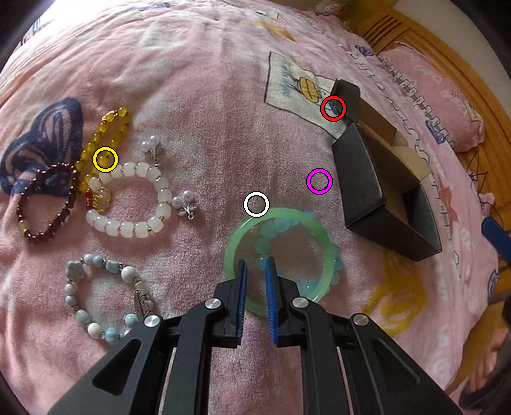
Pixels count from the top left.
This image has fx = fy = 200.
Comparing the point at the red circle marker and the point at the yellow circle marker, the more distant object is the point at the red circle marker.
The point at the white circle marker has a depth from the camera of 13.6 cm.
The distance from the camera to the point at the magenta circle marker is 15.6 cm.
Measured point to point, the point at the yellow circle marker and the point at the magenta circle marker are 17.3 cm apart.
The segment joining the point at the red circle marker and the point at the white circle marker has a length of 19.3 cm.
